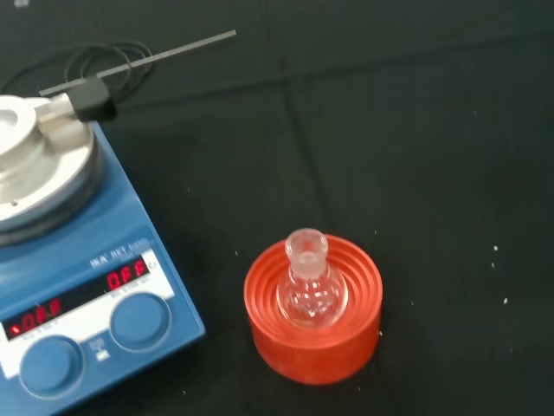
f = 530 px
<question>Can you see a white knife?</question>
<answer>No</answer>
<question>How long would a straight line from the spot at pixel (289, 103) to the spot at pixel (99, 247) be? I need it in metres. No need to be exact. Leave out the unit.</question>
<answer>0.27</answer>
